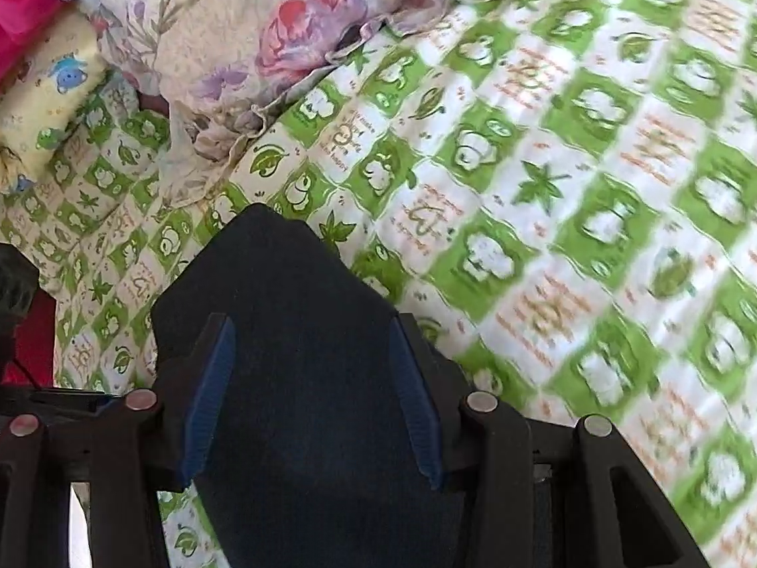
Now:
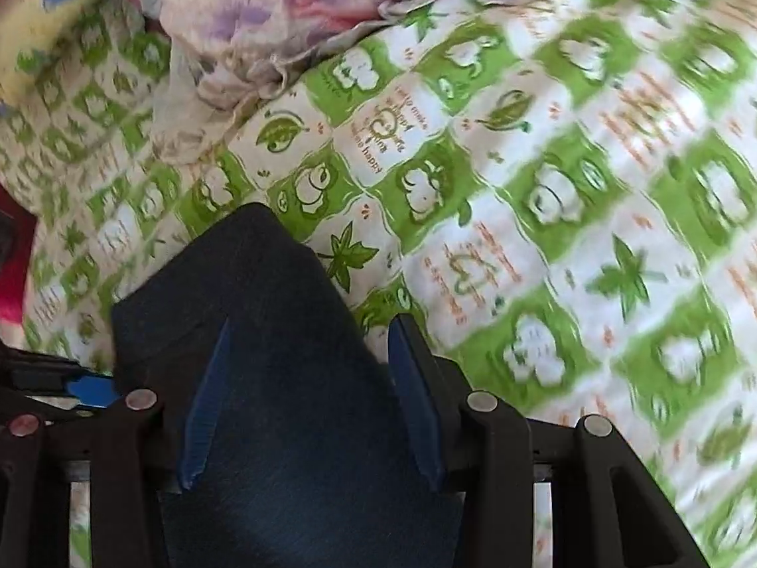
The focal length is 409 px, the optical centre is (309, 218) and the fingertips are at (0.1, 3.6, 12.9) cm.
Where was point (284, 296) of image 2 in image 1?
[292, 273]
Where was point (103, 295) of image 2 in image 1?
[135, 326]
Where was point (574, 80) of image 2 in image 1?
[471, 69]
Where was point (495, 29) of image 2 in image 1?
[411, 50]
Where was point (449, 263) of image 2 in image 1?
[408, 216]
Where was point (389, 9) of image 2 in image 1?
[333, 56]
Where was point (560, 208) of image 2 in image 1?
[479, 156]
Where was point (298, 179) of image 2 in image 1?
[286, 190]
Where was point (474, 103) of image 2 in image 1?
[404, 106]
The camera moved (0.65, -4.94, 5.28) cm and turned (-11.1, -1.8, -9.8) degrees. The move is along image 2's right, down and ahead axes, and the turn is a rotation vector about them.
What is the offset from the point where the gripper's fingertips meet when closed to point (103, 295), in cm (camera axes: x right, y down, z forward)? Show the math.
Same point in image 1: (135, 326)
Lens distortion: large, but it mostly cancels out here
Corrected for the turn = (135, 326) rotated by (11.1, 1.8, 9.8) degrees = (145, 215)
Shift in y = 215 - 295 = -80 px
Pixels from centre = 215 - 218 = -3 px
Depth = (focal length * move down - pixels from centre * move ahead) / shift = (409 * (-4.94) - (-3) * 5.28) / (-80) = (-2020.46 - (-15.84)) / (-80) = -2004.62 / (-80) = 25.1 cm
Right of the camera ≈ -14.2 cm
Down from the camera ≈ 5.3 cm
Offset = (right, down, depth) - fingertips = (-14.2, 5.3, 25.1) - (0.1, 3.6, 12.9) = (-14.3, 1.7, 12.2) cm
Between the fingers? no
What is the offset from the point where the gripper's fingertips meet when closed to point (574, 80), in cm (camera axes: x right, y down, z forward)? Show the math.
Same point in image 1: (471, 69)
Lens distortion: too large to triangulate
Depth by eye ≈ 13.8 cm
Right of the camera ≈ 11.1 cm
Down from the camera ≈ -5.8 cm
Offset = (right, down, depth) - fingertips = (11.1, -5.8, 13.8) - (0.1, 3.6, 12.9) = (11.0, -9.4, 0.9) cm
Between the fingers? no
